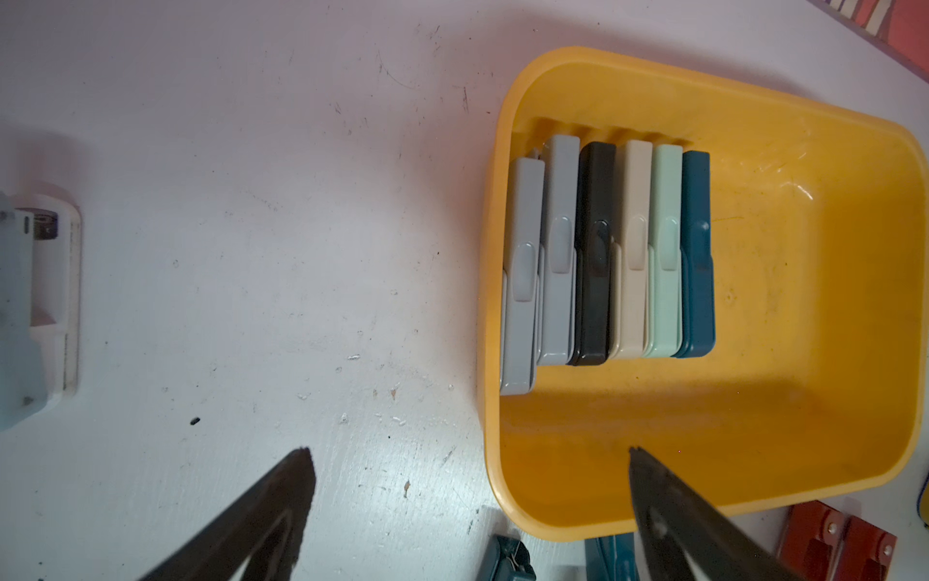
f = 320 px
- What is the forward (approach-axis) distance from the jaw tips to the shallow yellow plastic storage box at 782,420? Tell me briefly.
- Around 5.6 inches forward.
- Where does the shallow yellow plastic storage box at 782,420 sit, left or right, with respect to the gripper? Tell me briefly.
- Right!
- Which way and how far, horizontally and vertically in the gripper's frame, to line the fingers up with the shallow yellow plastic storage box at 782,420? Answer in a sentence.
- The gripper should go 11.1 inches right and 5.6 inches down.
